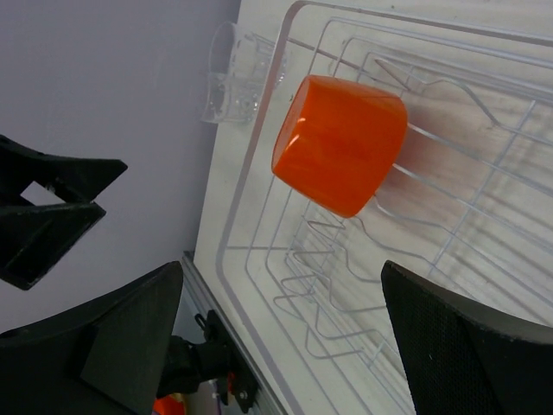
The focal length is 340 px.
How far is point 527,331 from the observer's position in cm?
7.0

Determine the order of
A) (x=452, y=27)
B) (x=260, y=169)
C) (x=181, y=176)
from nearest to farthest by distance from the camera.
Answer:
1. (x=452, y=27)
2. (x=260, y=169)
3. (x=181, y=176)

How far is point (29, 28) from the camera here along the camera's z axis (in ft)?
1.67

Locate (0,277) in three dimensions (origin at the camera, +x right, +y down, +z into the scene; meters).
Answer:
(-0.213, 0.049, 0.252)

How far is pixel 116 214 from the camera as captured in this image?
2.306 feet

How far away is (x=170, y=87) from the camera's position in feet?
2.13

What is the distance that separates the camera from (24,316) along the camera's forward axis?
2.285ft

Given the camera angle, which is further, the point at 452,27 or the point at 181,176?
the point at 181,176

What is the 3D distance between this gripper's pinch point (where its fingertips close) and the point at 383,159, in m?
0.14

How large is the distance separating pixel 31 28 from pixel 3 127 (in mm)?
161

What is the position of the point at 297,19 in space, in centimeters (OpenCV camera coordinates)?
(2.0, -27.1, 47.2)

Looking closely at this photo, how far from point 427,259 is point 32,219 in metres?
0.33

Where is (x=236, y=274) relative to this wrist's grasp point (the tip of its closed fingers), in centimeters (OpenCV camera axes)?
(-8.5, 9.5, 47.6)

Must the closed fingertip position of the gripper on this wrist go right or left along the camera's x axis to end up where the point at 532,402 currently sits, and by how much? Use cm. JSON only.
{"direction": "right", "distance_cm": 4.5}

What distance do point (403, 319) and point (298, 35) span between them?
0.46 metres

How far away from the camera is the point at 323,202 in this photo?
0.29 meters

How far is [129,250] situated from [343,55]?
609 millimetres

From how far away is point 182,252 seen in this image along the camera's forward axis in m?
0.83

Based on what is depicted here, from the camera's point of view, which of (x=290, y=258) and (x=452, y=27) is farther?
(x=290, y=258)

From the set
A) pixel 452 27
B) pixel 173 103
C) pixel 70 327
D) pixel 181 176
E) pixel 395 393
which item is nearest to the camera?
pixel 70 327

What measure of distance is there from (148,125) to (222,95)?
8.46 inches

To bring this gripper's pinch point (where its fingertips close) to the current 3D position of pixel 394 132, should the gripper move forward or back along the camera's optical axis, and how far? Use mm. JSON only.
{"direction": "forward", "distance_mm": 96}

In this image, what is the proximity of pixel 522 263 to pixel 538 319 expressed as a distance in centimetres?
4.0

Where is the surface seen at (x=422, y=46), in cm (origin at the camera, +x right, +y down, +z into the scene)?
(13.1, -15.6, 31.6)

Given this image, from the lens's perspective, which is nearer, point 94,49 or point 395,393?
point 395,393

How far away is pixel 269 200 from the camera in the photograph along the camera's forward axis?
1.748 feet

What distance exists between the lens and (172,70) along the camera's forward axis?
25.03 inches
